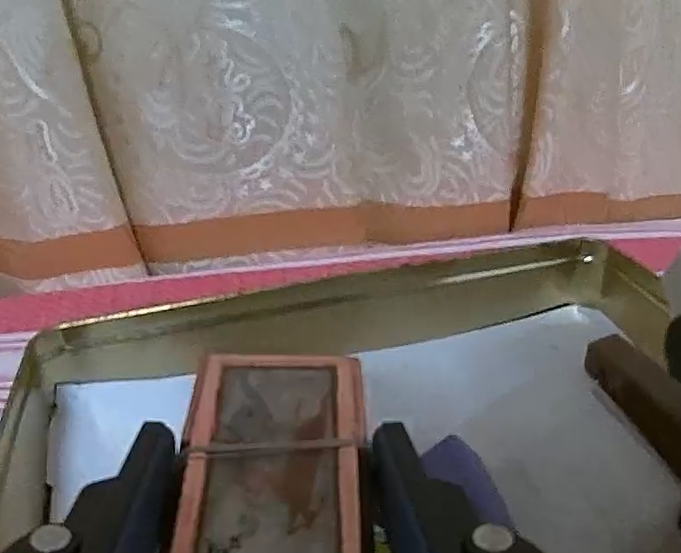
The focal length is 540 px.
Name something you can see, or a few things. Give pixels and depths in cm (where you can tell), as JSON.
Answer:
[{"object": "gold metal tray", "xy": [314, 307], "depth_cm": 24.4}, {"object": "copper-framed rectangular case", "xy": [266, 491], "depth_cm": 10.1}, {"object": "purple block", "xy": [463, 473]}, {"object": "cream curtain", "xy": [200, 9], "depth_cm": 27.6}]

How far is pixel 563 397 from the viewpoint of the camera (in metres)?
0.228

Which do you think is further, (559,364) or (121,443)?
(559,364)

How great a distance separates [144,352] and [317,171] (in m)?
0.173

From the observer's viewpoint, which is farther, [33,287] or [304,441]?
[33,287]

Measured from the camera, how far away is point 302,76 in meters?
0.308

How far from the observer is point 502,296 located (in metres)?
0.272

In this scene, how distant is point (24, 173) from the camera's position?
11.70 inches

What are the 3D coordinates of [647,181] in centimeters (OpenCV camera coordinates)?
(26.8, -8.3, 40.5)

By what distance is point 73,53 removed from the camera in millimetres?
274

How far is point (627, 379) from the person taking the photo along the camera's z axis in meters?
0.169

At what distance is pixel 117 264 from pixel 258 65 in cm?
16.4

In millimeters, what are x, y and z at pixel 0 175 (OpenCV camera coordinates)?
(-221, -70, 298)

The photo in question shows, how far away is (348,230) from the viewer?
37.4 centimetres

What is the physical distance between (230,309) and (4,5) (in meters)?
0.223

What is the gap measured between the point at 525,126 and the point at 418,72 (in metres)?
0.089

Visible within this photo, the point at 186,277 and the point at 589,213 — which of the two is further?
the point at 589,213

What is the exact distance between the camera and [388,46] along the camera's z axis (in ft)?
1.057
